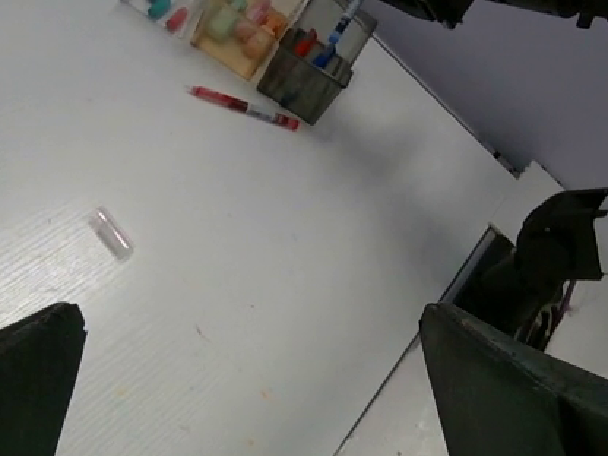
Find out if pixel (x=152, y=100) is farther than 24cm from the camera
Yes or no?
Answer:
Yes.
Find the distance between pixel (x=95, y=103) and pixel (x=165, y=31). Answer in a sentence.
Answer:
distance from pixel (x=95, y=103) to pixel (x=165, y=31) is roughly 13.6cm
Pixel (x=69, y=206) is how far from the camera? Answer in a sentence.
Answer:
Pixel (x=69, y=206) is at a depth of 42.2cm.
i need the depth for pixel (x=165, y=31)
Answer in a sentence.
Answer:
In camera coordinates, pixel (x=165, y=31) has a depth of 57.9cm.
